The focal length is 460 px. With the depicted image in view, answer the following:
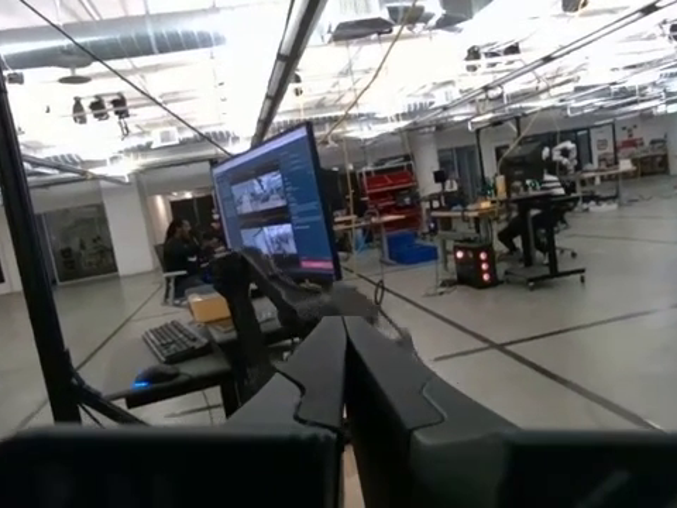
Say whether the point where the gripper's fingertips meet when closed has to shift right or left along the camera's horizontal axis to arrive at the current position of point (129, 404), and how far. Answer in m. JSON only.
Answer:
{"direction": "left", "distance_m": 0.554}

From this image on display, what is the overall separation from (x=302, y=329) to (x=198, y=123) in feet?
16.18

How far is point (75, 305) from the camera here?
4935mm

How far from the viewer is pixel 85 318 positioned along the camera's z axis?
4.74 metres

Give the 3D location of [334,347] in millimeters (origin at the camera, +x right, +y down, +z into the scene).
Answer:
(-1, 18, 86)

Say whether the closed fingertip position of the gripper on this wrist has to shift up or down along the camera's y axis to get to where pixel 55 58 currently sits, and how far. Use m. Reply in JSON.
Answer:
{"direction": "up", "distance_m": 1.516}

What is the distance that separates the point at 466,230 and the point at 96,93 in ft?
15.02

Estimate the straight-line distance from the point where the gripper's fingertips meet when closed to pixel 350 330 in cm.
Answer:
1.4

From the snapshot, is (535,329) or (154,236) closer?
(535,329)

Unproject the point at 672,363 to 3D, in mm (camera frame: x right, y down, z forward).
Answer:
(2030, 669, 2966)

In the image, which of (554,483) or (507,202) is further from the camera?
(507,202)

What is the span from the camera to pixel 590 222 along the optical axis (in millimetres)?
6388

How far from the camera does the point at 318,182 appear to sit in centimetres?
121.2

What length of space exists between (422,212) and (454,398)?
6.16m

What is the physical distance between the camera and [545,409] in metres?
2.62

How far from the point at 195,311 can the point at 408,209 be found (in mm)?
4893

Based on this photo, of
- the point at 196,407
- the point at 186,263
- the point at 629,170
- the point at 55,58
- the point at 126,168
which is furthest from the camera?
the point at 629,170

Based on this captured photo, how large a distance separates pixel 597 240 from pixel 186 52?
531.7 cm

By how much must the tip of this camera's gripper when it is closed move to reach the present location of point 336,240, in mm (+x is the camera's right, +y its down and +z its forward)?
(-9, -55, 1124)

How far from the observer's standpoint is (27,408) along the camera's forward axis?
326.1 cm

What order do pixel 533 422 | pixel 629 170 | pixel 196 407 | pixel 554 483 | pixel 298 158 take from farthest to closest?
1. pixel 629 170
2. pixel 196 407
3. pixel 533 422
4. pixel 298 158
5. pixel 554 483

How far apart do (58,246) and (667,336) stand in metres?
5.92

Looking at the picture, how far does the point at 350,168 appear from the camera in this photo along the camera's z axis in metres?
5.70

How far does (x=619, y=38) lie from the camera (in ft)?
18.48

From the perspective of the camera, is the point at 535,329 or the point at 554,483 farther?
the point at 535,329

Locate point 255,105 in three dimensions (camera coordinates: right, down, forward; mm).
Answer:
(-942, -1686, 5135)

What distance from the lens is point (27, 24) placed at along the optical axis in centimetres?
319.1
